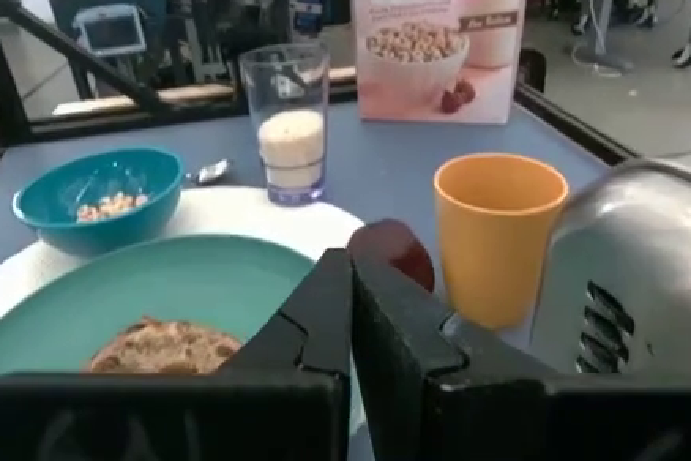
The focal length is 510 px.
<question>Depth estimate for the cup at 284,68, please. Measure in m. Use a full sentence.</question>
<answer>The cup at 284,68 appears at a camera distance of 0.442 m.</answer>
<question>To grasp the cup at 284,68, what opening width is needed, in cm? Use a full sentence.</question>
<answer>The cup at 284,68 is approximately 6.7 cm in width.</answer>
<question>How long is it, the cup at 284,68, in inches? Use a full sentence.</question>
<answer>The actual length of the cup at 284,68 is close to 6.2 in.</answer>
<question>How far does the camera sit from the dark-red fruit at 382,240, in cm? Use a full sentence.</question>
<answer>The dark-red fruit at 382,240 appears at a camera distance of 34.6 cm.</answer>
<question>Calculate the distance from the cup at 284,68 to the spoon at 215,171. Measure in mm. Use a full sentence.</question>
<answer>The cup at 284,68 and the spoon at 215,171 are 183 mm apart.</answer>
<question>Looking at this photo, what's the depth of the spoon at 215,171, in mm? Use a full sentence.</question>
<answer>The distance between the lens and the spoon at 215,171 is 581 mm.</answer>
